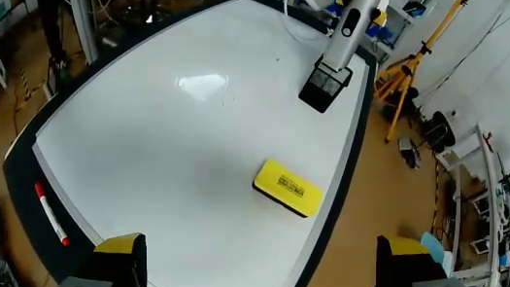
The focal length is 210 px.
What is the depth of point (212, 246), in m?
0.267
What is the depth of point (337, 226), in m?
1.167
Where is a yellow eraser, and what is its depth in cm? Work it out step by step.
Pixel: (281, 184)
Edge pixels: (259, 171), (318, 207)
Apparent size = sqrt((318 - 259)^2 + (207 - 171)^2) = 69 px
Physical size ≈ 11.0 cm
Distance from the camera = focal length * physical size / apparent size = 210 * 11.0 / 69 = 33.5 cm
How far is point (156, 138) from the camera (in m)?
0.323
